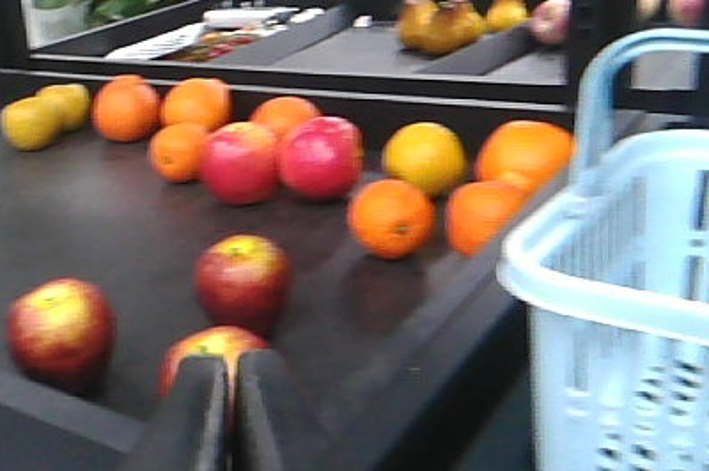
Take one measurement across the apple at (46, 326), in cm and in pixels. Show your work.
Actual size ≈ 7.9 cm
Endpoints: (7, 313), (111, 348)
Size in the image = √((111 − 7)² + (348 − 313)²) = 110 px
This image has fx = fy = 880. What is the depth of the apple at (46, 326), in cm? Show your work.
Depth = focal length × actual size / size in the image = 880 × 7.9 / 110 = 63.2 cm
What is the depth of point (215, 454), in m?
0.09
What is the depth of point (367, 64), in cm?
159.7
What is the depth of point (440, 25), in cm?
157.0
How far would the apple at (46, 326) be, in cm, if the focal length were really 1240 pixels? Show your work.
Depth = focal length × actual size / size in the image = 1240 × 7.9 / 110 = 89.1 cm
